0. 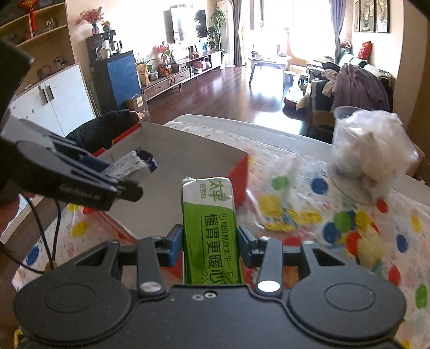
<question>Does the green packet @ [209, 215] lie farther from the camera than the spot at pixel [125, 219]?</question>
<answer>No</answer>
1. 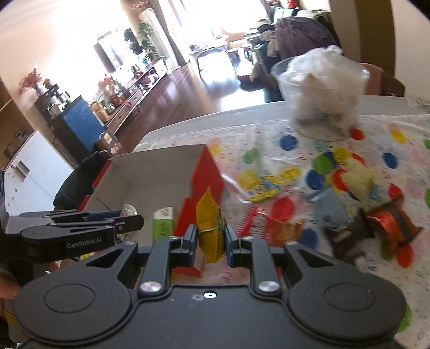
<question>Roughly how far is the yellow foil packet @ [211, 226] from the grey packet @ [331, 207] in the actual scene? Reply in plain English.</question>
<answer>The segment joining the yellow foil packet @ [211, 226] and the grey packet @ [331, 207] has a length of 24.9cm.</answer>
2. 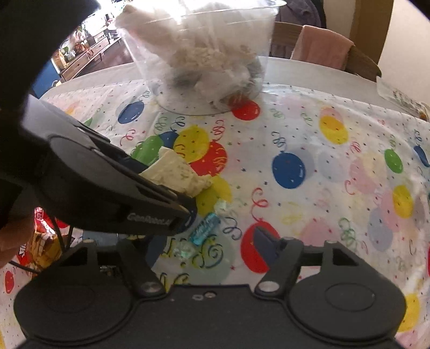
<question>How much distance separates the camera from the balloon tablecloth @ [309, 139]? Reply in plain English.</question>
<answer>The balloon tablecloth @ [309, 139] lies at roughly 22.3cm from the camera.</answer>
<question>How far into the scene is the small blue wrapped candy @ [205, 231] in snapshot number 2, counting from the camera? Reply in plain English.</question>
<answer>The small blue wrapped candy @ [205, 231] in snapshot number 2 lies at roughly 17.7cm from the camera.</answer>
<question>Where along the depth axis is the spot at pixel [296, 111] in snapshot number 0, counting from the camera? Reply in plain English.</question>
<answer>Looking through the camera, the spot at pixel [296, 111] in snapshot number 0 is about 220.1cm away.</answer>
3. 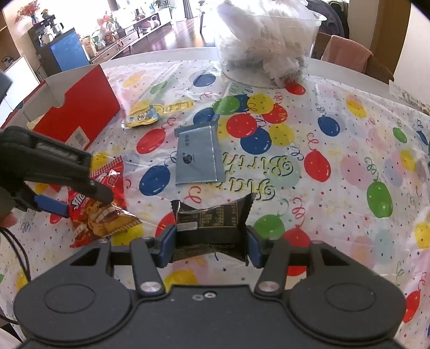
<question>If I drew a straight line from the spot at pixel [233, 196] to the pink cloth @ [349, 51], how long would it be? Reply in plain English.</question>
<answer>Measured in 3D, the distance from the spot at pixel [233, 196] to the pink cloth @ [349, 51] is 65.8cm.</answer>
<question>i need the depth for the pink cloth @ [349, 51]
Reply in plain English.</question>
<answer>In camera coordinates, the pink cloth @ [349, 51] has a depth of 43.0cm.</answer>
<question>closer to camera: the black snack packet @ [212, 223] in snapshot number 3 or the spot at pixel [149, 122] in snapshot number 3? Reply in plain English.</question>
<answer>Between the spot at pixel [149, 122] in snapshot number 3 and the black snack packet @ [212, 223] in snapshot number 3, the nearer to the camera turns out to be the black snack packet @ [212, 223] in snapshot number 3.</answer>
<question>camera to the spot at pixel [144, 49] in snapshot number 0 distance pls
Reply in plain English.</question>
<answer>Looking through the camera, the spot at pixel [144, 49] in snapshot number 0 is about 233.3cm away.</answer>
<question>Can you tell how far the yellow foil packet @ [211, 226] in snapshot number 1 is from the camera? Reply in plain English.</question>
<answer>The yellow foil packet @ [211, 226] in snapshot number 1 is at a depth of 13.0cm.</answer>
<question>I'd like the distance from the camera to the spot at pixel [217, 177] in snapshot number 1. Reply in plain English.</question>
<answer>The spot at pixel [217, 177] in snapshot number 1 sits 38.7cm from the camera.</answer>
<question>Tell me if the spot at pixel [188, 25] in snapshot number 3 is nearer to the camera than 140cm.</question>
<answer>No</answer>
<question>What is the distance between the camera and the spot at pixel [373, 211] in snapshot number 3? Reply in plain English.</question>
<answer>The camera's distance to the spot at pixel [373, 211] in snapshot number 3 comes out to 18.6cm.</answer>
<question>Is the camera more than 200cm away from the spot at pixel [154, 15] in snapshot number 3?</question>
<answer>Yes</answer>
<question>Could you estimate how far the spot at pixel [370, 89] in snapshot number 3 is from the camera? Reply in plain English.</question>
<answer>The distance between the lens and the spot at pixel [370, 89] in snapshot number 3 is 32.0cm.</answer>
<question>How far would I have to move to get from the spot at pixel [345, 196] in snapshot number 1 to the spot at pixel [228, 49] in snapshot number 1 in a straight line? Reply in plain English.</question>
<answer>The spot at pixel [228, 49] in snapshot number 1 lies at a distance from the spot at pixel [345, 196] in snapshot number 1 of about 383.0cm.</answer>
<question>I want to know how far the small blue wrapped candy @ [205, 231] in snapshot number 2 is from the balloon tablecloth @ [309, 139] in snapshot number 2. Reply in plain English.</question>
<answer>The small blue wrapped candy @ [205, 231] in snapshot number 2 and the balloon tablecloth @ [309, 139] in snapshot number 2 are 16.6cm apart.</answer>
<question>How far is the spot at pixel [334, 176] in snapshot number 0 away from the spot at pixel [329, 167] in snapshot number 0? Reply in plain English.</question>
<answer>The 3D distance between the spot at pixel [334, 176] in snapshot number 0 and the spot at pixel [329, 167] in snapshot number 0 comes to 3.4cm.</answer>
